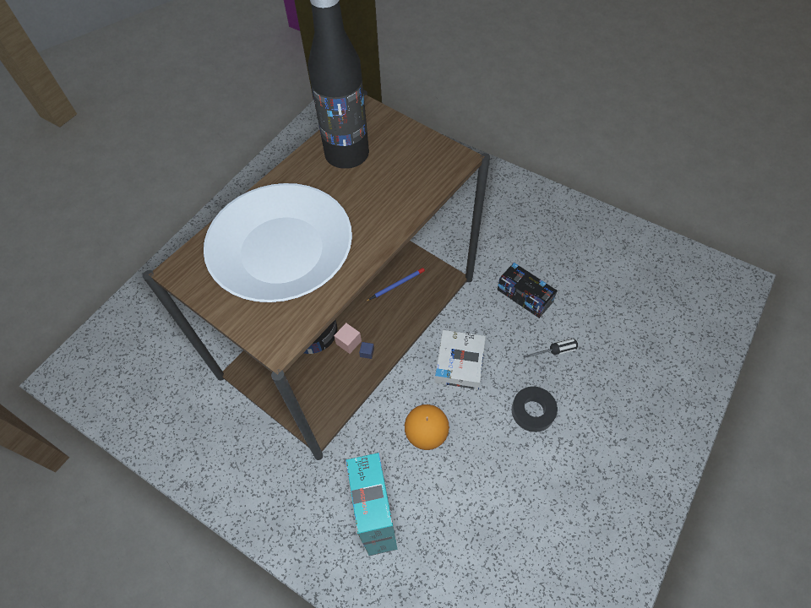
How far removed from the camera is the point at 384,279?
1023 millimetres

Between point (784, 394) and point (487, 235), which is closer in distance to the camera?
point (487, 235)

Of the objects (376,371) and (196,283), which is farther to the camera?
(376,371)

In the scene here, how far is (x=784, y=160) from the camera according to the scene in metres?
2.40

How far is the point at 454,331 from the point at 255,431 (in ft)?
1.14

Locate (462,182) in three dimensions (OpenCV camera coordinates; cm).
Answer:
(7.4, -15.8, 75.9)

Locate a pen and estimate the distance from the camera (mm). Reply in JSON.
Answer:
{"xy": [397, 284], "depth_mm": 1009}

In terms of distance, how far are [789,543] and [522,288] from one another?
1322 mm

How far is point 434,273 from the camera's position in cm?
102.7

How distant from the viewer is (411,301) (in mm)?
998

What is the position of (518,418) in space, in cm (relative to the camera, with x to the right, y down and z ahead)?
(16.9, 17.2, 87.8)

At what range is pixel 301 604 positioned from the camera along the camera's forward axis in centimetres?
159.6

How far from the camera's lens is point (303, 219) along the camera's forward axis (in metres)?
0.72

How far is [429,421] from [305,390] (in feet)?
0.69

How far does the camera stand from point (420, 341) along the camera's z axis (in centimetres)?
96.9

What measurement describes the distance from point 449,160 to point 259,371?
44.8 centimetres

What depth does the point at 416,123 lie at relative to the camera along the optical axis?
2.659 ft

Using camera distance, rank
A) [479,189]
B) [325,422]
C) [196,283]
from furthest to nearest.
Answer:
[325,422] → [479,189] → [196,283]
